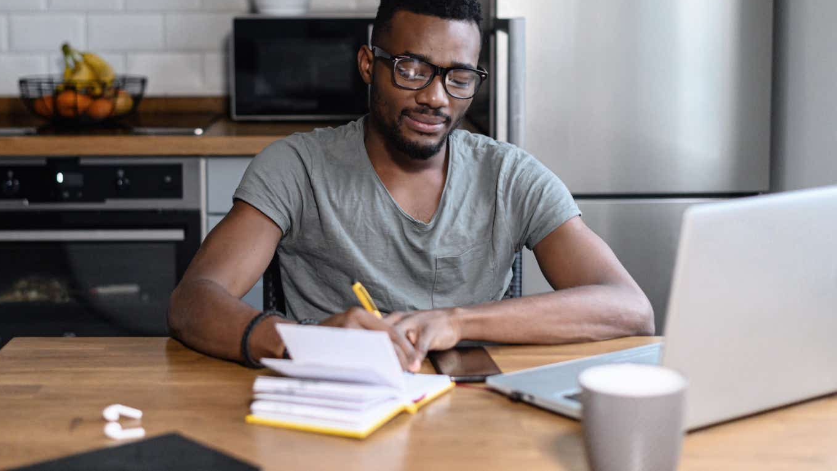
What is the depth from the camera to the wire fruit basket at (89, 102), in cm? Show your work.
Opposite edges: (19, 97), (144, 95)
Physical size across the view ≈ 34.2 cm
Size in the image = √((144 − 19)² + (97 − 95)²) = 125 px
Focal length ≈ 1050 px
Distance from the camera = focal length × physical size / size in the image = 1050 × 34.2 / 125 = 287.3 cm
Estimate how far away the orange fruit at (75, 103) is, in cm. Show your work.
Opposite edges: (55, 101), (92, 101)
Physical size across the view ≈ 10.1 cm
Size in the image = 92 − 55 = 37 px
Distance from the camera = focal length × physical size / size in the image = 1050 × 10.1 / 37 = 286.6 cm
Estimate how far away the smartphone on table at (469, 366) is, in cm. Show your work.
Opposite edges: (431, 364), (497, 364)
Physical size across the view ≈ 8.2 cm
Size in the image = 497 − 431 = 66 px
Distance from the camera = focal length × physical size / size in the image = 1050 × 8.2 / 66 = 130.5 cm
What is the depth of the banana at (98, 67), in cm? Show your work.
Opposite edges: (92, 52), (106, 83)
Physical size across the view ≈ 9.7 cm
Size in the image = √((106 − 92)² + (83 − 52)²) = 34 px
Distance from the camera = focal length × physical size / size in the image = 1050 × 9.7 / 34 = 299.6 cm
